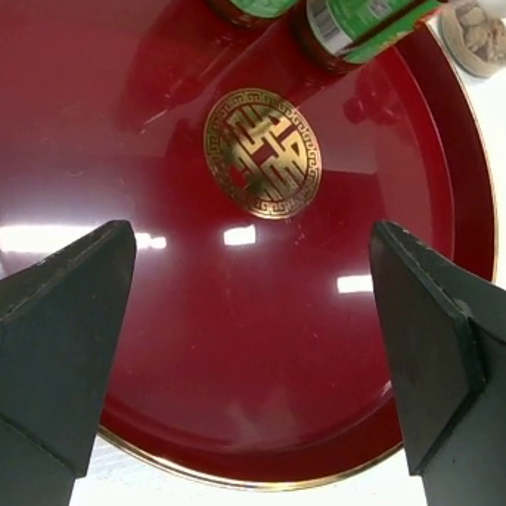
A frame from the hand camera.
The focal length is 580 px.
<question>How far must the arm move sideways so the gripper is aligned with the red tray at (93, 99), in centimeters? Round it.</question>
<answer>Something like 7 cm left.</answer>
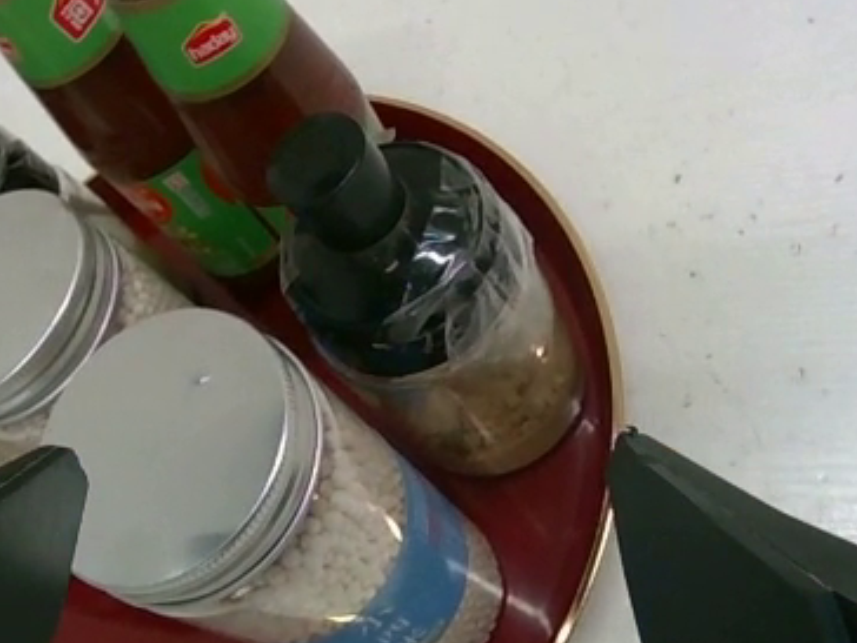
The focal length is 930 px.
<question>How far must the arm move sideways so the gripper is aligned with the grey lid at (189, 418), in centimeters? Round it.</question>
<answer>Something like 3 cm left.</answer>
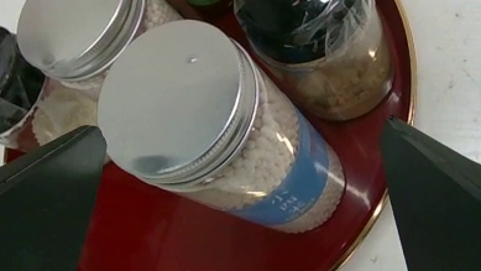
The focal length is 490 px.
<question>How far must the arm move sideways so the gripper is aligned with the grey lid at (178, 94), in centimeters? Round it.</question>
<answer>Something like 2 cm left.</answer>
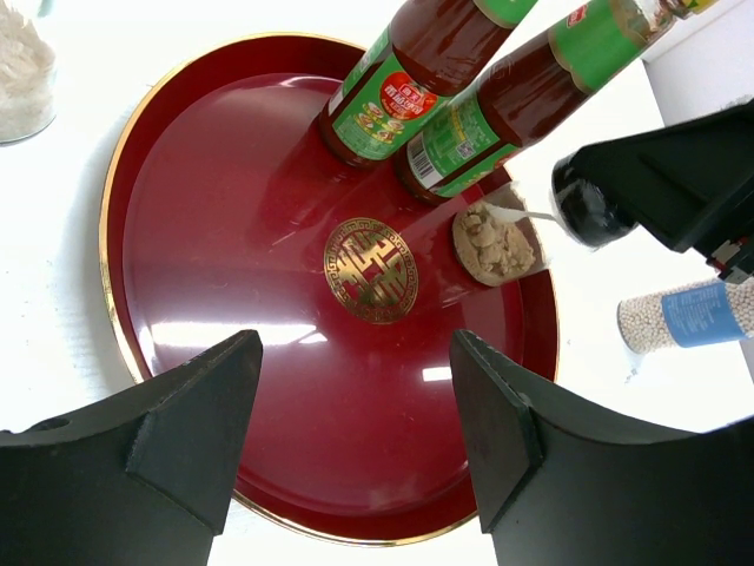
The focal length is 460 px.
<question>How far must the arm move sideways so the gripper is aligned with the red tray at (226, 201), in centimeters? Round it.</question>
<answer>Something like 7 cm left.</answer>
